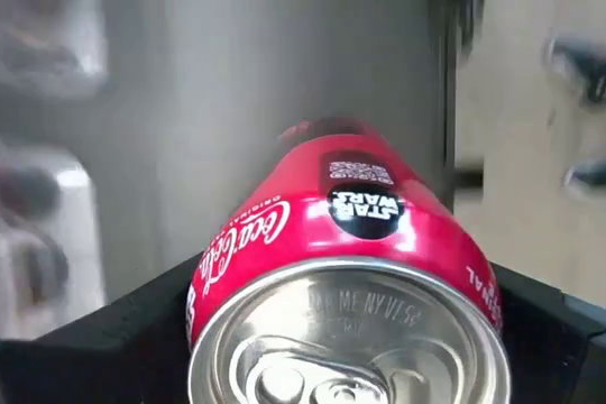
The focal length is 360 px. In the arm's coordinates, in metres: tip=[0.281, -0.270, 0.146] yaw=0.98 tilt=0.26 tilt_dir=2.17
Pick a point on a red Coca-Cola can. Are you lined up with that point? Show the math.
Red Coca-Cola can: pixel (347, 294)
Where the gripper would land: (336, 268)
Gap right in the image ~ -0.009 m (as if seen from straight overhead; perspective puts the point's pixel right of the landing spot)
Gap up in the image ~ 0.012 m (as if seen from straight overhead; perspective puts the point's pixel below the landing spot)
Image right, in the arm's axes = (cos(yaw), sin(yaw)) = (cos(0.98), sin(0.98)) = (0.557, 0.830)
Image up, in the arm's axes = (-sin(yaw), cos(yaw)) = (-0.830, 0.557)
Move = gap right * image right + gap up * image up = -0.009 * (0.557, 0.830) + 0.012 * (-0.830, 0.557) = (-0.015, -0.001) m
New position = tip + move = (0.281, -0.270) + (-0.015, -0.001) = (0.266, -0.271) m
Distance to move = sqrt((-0.015)**2 + (-0.001)**2) = 0.015 m
Lined up (within 0.02 m)? 0.015 < 0.02, so yes
